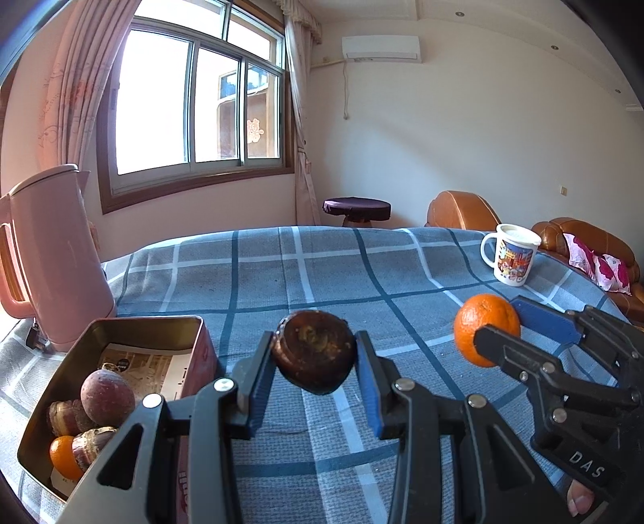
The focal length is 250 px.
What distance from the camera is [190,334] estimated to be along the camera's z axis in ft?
0.714

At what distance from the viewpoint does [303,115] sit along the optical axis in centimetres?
198.1

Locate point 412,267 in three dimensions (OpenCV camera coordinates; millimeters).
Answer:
(167, -15, 396)

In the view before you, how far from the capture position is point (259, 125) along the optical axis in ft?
5.916

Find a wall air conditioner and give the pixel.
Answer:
(380, 48)

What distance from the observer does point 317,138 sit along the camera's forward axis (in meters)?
2.318

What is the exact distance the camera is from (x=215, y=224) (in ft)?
4.744

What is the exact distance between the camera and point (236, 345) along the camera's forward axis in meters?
0.242

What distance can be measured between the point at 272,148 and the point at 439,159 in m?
1.632

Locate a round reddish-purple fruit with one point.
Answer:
[107,397]

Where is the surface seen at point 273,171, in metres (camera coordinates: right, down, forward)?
(-0.348, -0.884, 1.946)

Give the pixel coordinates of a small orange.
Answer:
[62,458]

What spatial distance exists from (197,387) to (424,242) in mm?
413

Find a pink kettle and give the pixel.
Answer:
(52,258)

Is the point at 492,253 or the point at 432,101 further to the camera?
the point at 432,101

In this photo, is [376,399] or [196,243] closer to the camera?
[376,399]

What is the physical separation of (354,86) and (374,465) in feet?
9.129

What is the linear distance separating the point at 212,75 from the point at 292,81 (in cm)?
89.3

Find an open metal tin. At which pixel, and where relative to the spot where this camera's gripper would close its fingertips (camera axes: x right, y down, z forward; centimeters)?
(197,355), offset (-9.1, 2.7, 3.9)

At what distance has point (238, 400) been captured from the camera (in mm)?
73

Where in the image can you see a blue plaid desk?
(306, 282)

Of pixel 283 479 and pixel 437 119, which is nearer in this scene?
pixel 283 479

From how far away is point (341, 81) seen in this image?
1.961 meters
